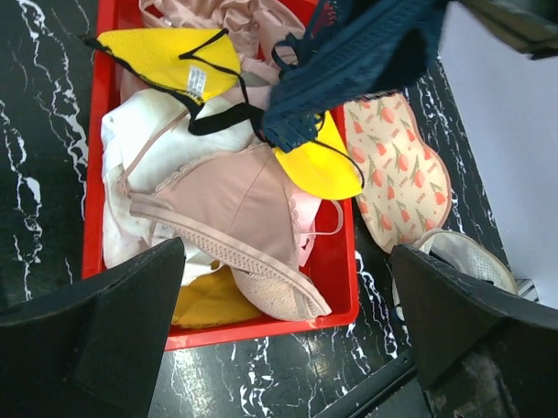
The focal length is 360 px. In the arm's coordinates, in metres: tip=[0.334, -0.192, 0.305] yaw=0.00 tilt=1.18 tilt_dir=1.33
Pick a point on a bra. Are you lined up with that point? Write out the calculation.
Bra: at (226, 202)
Where the gripper would land if lowered vertically: (155, 274)
Offset right in the image ≈ 0.045 m
Offset up in the image ≈ 0.070 m
Image right, in the arm's axes = (cos(yaw), sin(yaw)) = (cos(0.00), sin(0.00)) = (1.000, 0.000)
Image up, in the arm's axes = (-sin(yaw), cos(yaw)) = (0.000, 1.000)
Move = offset right × image right + offset up × image up = 0.045 × (1.000, 0.000) + 0.070 × (0.000, 1.000) = (0.045, 0.070) m
New position = tip + move = (0.334, -0.192) + (0.045, 0.070) = (0.379, -0.122) m
Distance to move = √(0.045² + 0.070²) = 0.083 m
Lined up (within 0.02 m)? 0.083 ≥ 0.02, so no
